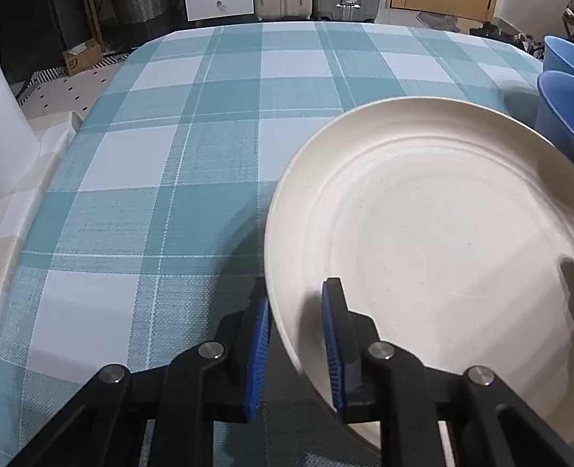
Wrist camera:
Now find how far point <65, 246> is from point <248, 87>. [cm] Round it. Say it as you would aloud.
Twenty-five centimetres.

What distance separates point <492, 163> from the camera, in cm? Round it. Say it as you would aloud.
Nineteen centimetres.

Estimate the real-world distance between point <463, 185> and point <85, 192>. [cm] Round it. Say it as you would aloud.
Thirty centimetres.

